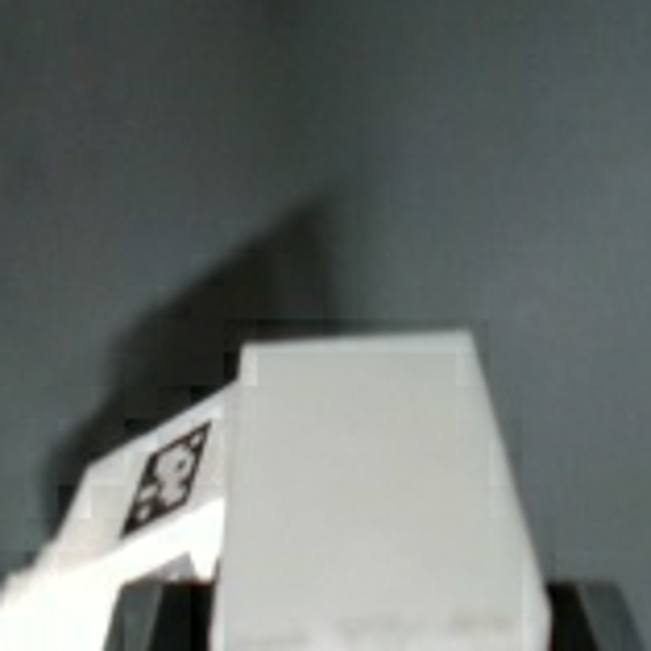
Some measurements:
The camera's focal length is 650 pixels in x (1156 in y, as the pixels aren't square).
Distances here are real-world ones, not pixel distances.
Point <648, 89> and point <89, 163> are 5 in apart.
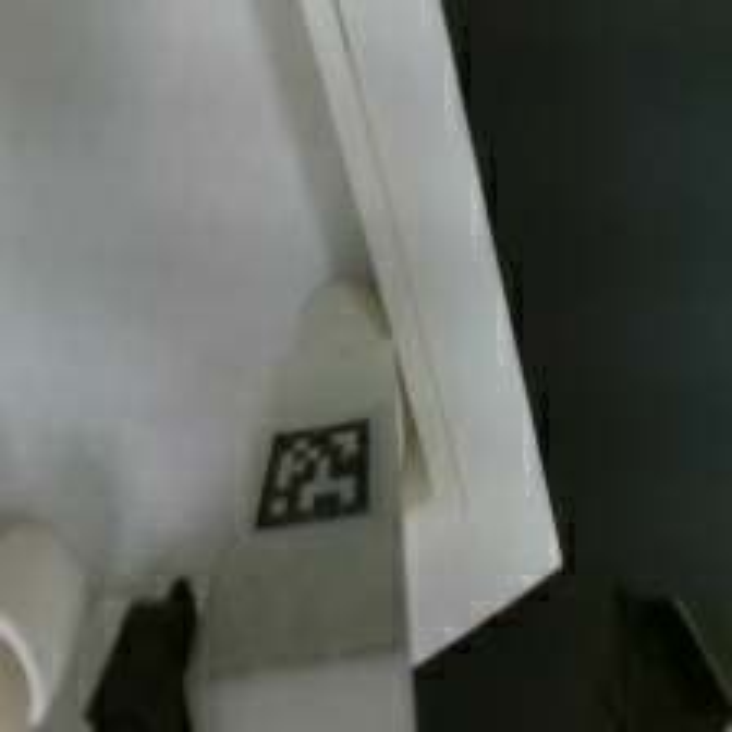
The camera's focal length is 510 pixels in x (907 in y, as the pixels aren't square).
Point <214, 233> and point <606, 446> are 5 in apart.
